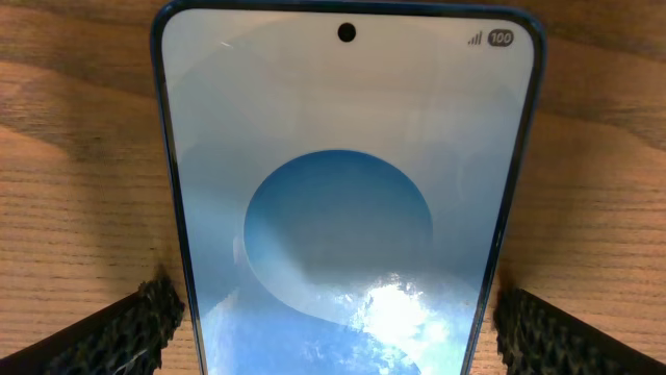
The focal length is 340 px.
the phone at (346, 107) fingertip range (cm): 5.7
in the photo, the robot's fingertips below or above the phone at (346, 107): below
